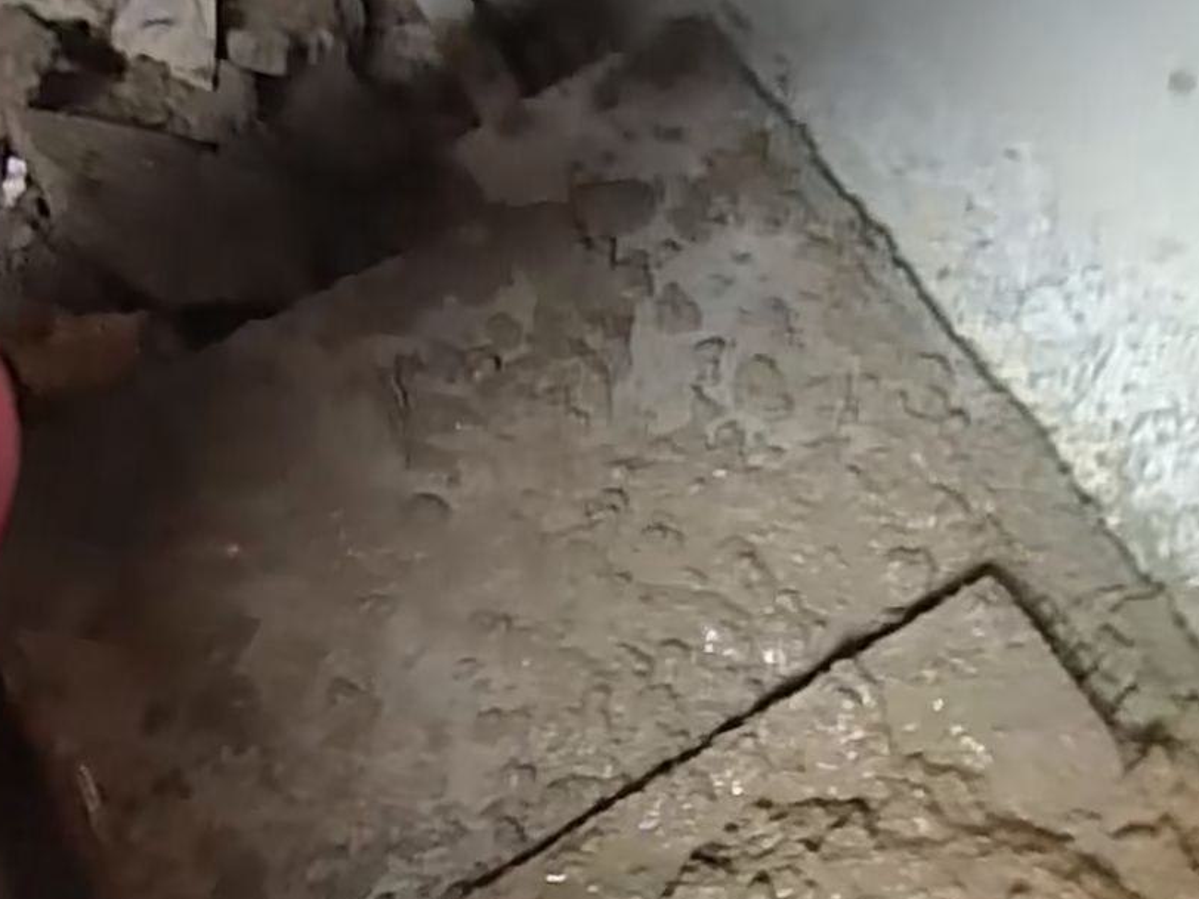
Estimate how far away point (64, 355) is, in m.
0.71
